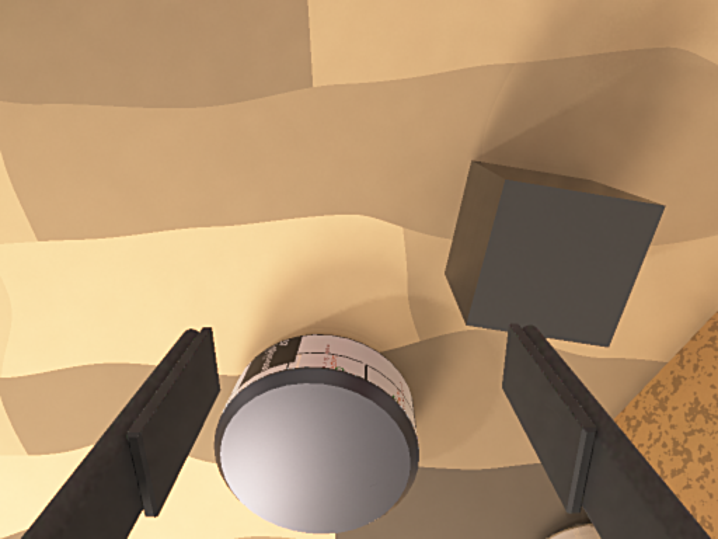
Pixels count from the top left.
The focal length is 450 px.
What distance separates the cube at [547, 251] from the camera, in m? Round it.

~0.13 metres

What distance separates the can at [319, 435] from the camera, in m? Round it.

~0.18 metres

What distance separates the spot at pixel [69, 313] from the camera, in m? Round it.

~0.20 metres

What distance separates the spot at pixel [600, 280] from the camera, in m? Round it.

~0.14 metres

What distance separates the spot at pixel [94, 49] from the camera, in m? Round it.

~0.16 metres

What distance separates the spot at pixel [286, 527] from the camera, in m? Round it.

~0.19 metres

